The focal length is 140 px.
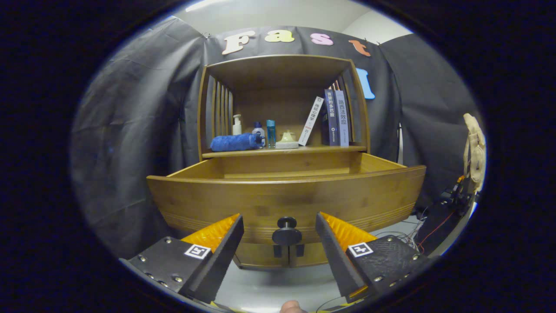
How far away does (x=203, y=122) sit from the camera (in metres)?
0.405

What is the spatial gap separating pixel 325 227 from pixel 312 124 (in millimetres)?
515

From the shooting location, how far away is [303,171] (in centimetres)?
49.4

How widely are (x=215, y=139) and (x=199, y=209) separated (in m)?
0.352

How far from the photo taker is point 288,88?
681mm

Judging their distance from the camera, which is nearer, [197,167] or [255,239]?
[255,239]

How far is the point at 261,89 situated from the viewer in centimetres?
67.3

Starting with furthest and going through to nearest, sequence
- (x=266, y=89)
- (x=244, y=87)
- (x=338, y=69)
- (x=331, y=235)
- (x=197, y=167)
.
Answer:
(x=266, y=89) → (x=244, y=87) → (x=338, y=69) → (x=197, y=167) → (x=331, y=235)

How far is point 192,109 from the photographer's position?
70.6 centimetres

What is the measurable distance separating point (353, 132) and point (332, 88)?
317 mm

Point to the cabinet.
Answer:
(282, 256)

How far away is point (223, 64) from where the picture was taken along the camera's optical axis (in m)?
0.356

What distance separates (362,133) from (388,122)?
65.4 centimetres

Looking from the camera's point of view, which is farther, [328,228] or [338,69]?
[338,69]

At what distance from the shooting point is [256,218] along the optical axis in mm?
167

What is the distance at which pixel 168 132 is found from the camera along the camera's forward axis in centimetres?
62.2

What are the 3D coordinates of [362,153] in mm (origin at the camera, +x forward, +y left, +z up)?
(396, -258, 33)

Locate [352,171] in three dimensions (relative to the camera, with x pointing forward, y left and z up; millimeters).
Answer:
(462, -255, -39)
